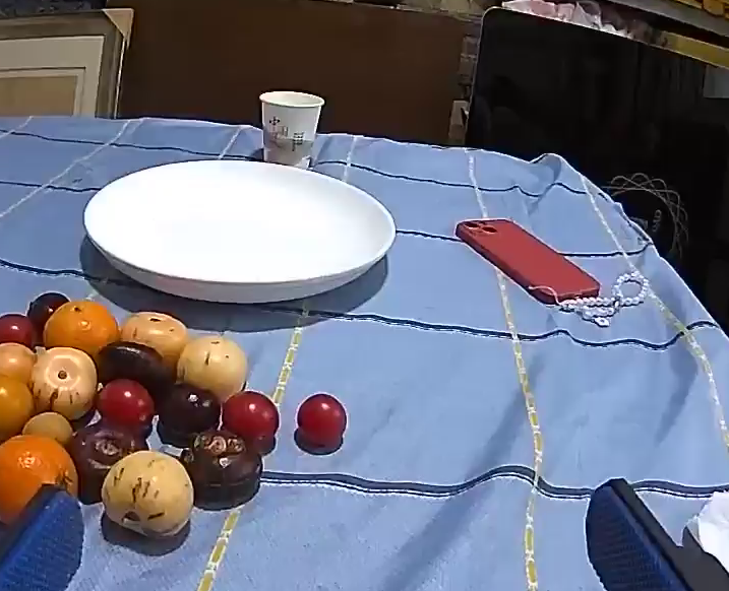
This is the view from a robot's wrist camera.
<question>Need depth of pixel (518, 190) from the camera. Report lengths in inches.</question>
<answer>29.4</answer>
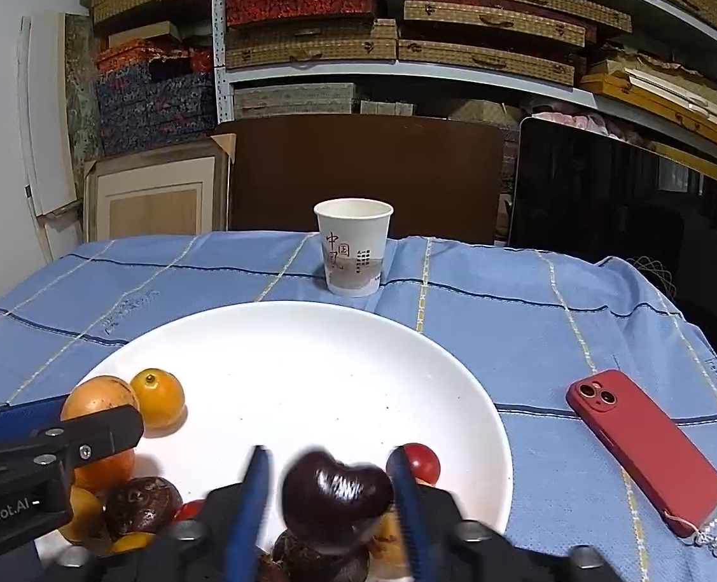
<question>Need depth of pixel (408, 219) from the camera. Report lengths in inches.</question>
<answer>46.0</answer>
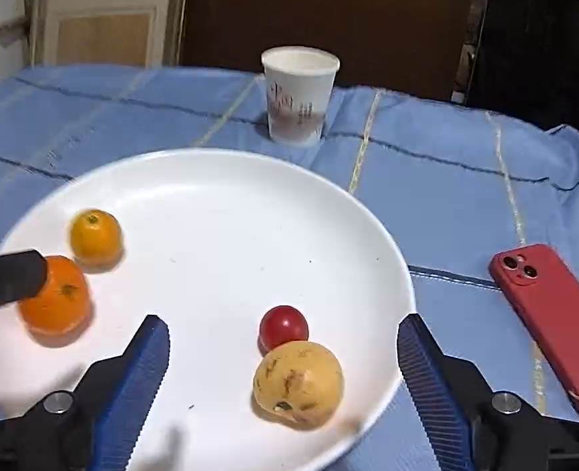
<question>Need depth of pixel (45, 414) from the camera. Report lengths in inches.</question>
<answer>2.6</answer>
